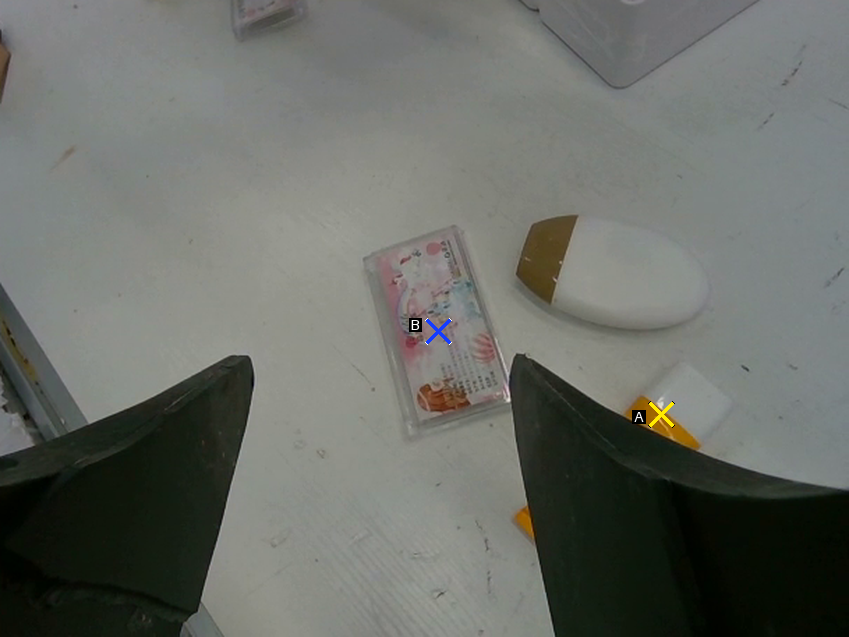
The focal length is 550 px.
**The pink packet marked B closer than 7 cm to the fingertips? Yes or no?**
no

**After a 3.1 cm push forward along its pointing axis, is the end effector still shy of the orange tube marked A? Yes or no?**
yes

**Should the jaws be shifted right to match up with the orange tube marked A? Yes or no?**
yes

